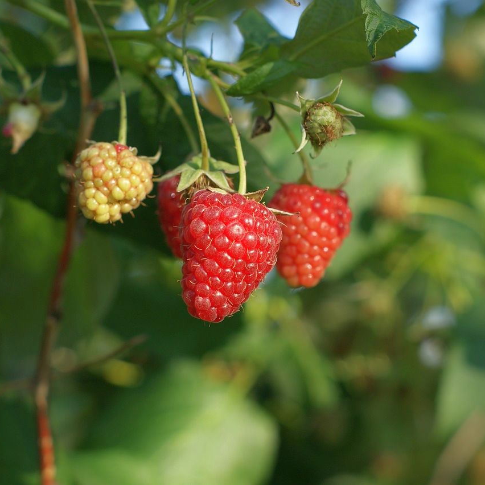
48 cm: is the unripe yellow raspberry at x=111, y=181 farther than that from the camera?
No.
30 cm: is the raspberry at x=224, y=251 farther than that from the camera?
No.
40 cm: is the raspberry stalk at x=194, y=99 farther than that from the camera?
No.
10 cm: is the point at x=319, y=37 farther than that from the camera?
Yes.
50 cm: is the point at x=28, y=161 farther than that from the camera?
No.
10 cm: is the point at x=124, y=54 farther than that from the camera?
Yes.
